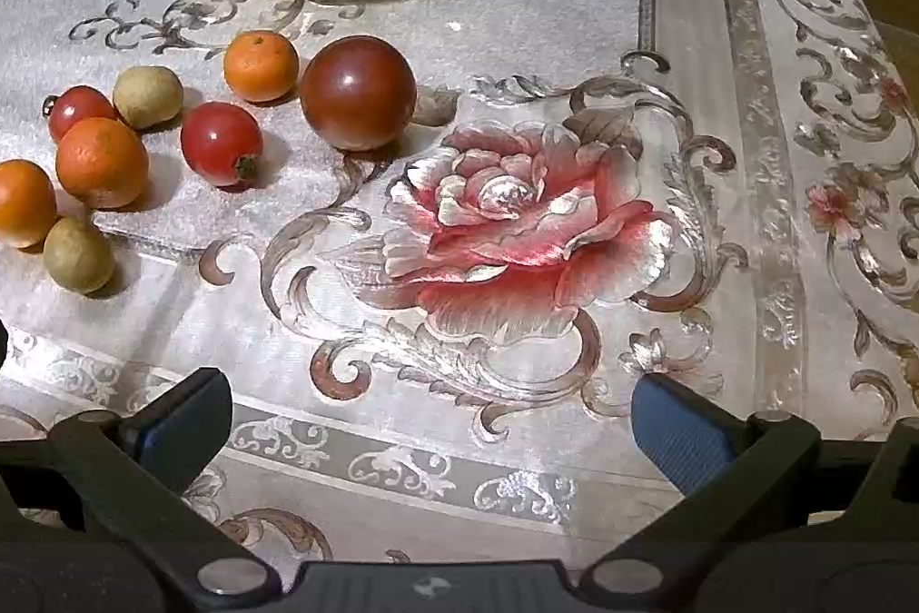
**Question:** Which object, the brownish-tan round fruit seen at [358, 90] or the small olive-brown round fruit seen at [75, 250], has the smaller real-world dimensions?
**Answer:** the small olive-brown round fruit

**Question:** From the dark tomato seen at [222, 143] to the small olive-brown round fruit seen at [75, 250]: what is the 3D move in camera-relative left/right, up/down and forward/back? Measure in mm.
**Answer:** 43 mm left, 36 mm down and 28 mm back

**Question:** To get to the brownish-tan round fruit seen at [358, 90], must the small olive-brown round fruit seen at [75, 250] move right or left in the picture?
**Answer:** right

**Question:** Assuming the small olive-brown round fruit seen at [75, 250] stays put, should the brownish-tan round fruit seen at [358, 90] be carried down or up in the picture to reach it?
**Answer:** down

